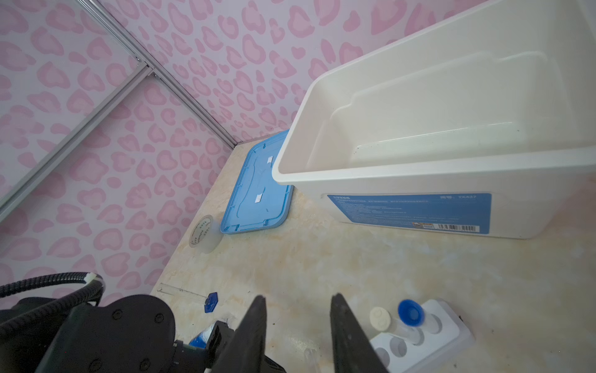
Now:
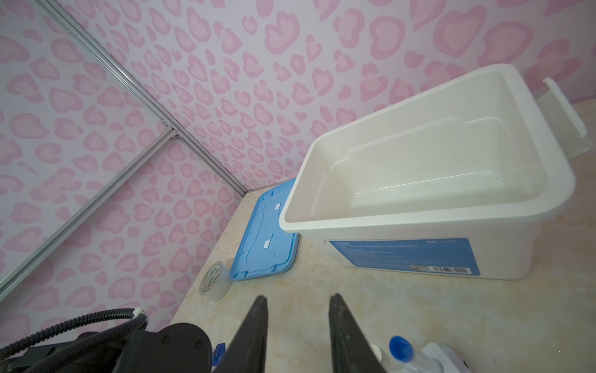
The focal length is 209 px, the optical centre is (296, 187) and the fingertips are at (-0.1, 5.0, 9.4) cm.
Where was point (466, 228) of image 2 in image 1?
[490, 181]
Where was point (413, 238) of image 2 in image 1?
[425, 192]
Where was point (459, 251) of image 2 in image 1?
[475, 207]
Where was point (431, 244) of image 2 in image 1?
[445, 200]
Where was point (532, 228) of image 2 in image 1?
[574, 182]
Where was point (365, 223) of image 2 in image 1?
[374, 174]
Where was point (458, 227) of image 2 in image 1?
[482, 179]
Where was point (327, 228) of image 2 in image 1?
[326, 180]
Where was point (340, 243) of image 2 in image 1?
[339, 198]
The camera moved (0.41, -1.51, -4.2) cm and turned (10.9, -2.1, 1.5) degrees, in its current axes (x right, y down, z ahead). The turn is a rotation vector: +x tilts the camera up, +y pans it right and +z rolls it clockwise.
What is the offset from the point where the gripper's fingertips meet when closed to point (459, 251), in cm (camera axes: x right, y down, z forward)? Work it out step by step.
Same point in image 1: (475, 207)
Lens distortion: small
Corrected for the turn = (475, 207) rotated by (-10.9, 2.1, -1.5) degrees = (497, 245)
Parallax in x = 497 - 459 = 38 px
Pixels from centre = 497 - 296 = 201 px
Depth = (focal length * move right - pixels from centre * move ahead) / parallax = (209 * 0.41 - 201 * (-4.2)) / 38 = (85.69 - (-844.2)) / 38 = 929.89 / 38 = 24.5 cm
Right of the camera ≈ 19.2 cm
Down from the camera ≈ 7.0 cm
Offset = (right, down, depth) - fingertips = (19.2, 7.0, 24.5) - (-0.1, 5.0, 9.4) = (19.3, 2.0, 15.1) cm
Is that point where the fingertips would close? no
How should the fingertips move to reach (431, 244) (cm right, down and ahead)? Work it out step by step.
Same point in image 1: (445, 200)
Lens distortion: small
Corrected for the turn = (445, 200) rotated by (-10.9, 2.1, -1.5) degrees = (462, 238)
Parallax in x = 462 - 431 = 31 px
Pixels from centre = 462 - 296 = 166 px
Depth = (focal length * move right - pixels from centre * move ahead) / parallax = (209 * 0.41 - 166 * (-4.2)) / 31 = (85.69 - (-697.2)) / 31 = 782.89 / 31 = 25.3 cm
Right of the camera ≈ 16.4 cm
Down from the camera ≈ 6.5 cm
Offset = (right, down, depth) - fingertips = (16.4, 6.5, 25.3) - (-0.1, 5.0, 9.4) = (16.5, 1.5, 15.9) cm
Is that point where the fingertips would close? no
